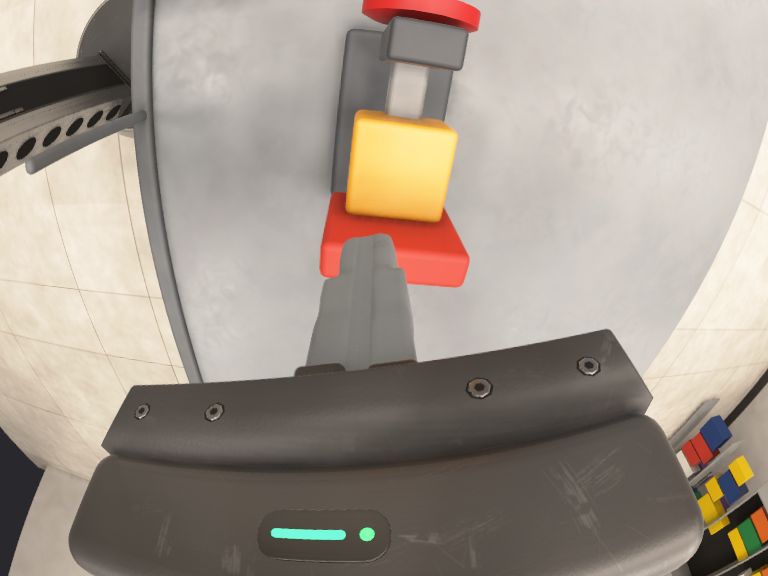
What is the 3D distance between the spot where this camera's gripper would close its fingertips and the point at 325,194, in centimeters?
30.7

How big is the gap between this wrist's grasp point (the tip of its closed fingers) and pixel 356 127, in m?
0.142

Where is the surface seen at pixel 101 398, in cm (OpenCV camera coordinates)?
(-208.6, 81.6, 202.0)

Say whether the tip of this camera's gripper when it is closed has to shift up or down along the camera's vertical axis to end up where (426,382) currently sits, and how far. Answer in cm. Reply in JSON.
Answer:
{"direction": "down", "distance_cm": 3.0}

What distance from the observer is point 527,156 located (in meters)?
0.415

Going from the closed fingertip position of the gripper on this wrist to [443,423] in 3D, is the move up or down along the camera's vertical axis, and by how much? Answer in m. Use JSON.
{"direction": "down", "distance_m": 0.035}

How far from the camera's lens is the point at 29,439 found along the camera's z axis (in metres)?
2.585

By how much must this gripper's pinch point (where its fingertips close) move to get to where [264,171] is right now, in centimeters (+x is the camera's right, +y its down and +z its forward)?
(-14.0, -12.8, 25.8)

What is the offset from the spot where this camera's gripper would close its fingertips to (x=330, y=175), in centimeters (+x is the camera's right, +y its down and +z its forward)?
(-5.9, -12.2, 26.8)

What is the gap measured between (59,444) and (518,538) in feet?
15.254

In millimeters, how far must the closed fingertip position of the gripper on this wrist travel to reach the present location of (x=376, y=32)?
297

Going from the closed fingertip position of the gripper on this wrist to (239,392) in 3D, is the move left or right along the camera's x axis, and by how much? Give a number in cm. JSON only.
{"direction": "left", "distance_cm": 2.4}

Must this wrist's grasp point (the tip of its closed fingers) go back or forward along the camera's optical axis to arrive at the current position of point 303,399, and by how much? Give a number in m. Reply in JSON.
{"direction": "back", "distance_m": 0.089}

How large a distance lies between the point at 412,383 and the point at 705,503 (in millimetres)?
4656

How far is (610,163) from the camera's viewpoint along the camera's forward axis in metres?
0.418

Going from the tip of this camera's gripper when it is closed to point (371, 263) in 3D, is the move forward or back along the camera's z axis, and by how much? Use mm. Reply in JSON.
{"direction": "back", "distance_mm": 25}

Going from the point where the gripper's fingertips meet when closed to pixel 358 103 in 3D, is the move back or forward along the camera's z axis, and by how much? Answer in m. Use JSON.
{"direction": "forward", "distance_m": 0.202}

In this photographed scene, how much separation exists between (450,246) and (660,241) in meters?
0.488

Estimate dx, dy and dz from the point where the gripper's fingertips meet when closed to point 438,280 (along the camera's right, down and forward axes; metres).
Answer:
(0.046, 0.008, 0.115)

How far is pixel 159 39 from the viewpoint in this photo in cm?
29.6
